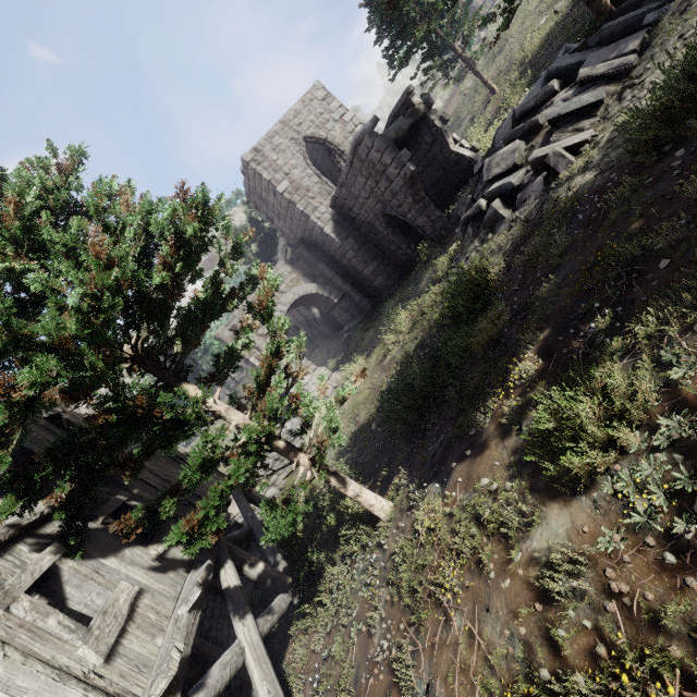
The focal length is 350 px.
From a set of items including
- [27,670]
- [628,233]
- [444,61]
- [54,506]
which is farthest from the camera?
[444,61]

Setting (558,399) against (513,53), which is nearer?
(558,399)

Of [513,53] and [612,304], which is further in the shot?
[513,53]

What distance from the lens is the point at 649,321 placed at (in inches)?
149

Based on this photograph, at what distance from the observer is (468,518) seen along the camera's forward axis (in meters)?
4.70

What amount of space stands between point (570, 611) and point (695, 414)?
204 centimetres

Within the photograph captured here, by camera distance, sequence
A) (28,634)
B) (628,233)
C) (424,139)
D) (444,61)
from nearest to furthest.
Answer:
(28,634)
(628,233)
(424,139)
(444,61)

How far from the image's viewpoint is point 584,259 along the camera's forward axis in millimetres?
5352

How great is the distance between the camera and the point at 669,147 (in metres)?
5.02

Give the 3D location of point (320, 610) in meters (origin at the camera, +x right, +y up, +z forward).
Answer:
(-0.63, -5.92, 7.88)

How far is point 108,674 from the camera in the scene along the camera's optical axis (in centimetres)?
404

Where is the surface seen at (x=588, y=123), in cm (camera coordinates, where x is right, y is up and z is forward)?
(517, 484, 750)

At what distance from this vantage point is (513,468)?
4395 mm

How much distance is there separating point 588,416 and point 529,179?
284 inches

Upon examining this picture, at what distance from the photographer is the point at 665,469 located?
2.95 meters

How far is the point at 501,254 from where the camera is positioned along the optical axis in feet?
28.4

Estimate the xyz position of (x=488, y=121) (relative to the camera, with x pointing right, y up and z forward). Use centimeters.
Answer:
(688, 1116, 1712)

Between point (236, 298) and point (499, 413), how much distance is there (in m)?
5.26

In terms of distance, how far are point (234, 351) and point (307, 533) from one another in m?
7.32

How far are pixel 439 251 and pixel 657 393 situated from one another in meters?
11.0

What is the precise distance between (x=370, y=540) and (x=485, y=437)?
146 inches

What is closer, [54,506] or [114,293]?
[114,293]

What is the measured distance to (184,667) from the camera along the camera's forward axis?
4660 millimetres
